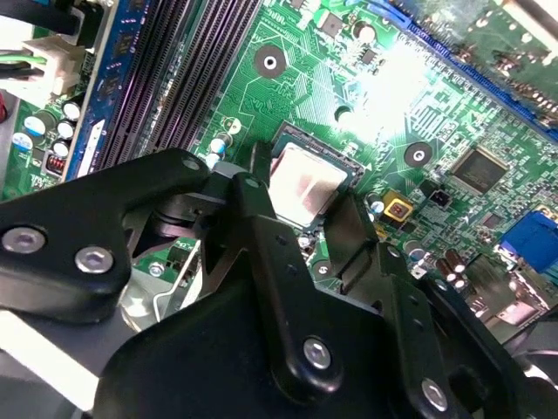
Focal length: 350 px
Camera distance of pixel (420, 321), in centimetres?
Approx. 8.8 cm.

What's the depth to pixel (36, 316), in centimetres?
Approx. 6.1 cm.

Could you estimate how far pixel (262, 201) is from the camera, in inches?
Approx. 4.3 in.

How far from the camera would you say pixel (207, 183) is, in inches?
Approx. 4.4 in.

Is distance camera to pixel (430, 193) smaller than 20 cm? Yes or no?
Yes.

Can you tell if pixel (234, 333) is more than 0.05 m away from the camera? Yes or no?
Yes.

